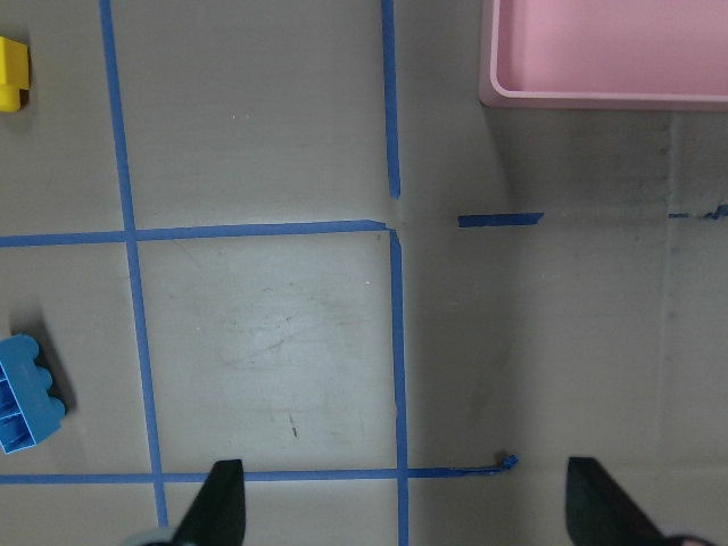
How far apart are pixel (406, 146) and pixel (248, 289) in real space, point to point in centimeters? Answer in JSON. -> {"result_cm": 19.3}
Would you say pixel (406, 146) sits under 20 cm away from the camera? Answer in JSON. -> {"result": false}
Looking at this photo, what's the depth of pixel (548, 118) in centimeters? Answer in JSON. -> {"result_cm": 45.0}
Tell me the distance from the viewpoint to pixel (356, 157). Use centimeters. Answer in JSON. -> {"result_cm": 46.2}
What distance separates pixel (563, 288) from the camera in centimeters? Answer in JSON. -> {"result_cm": 47.4}
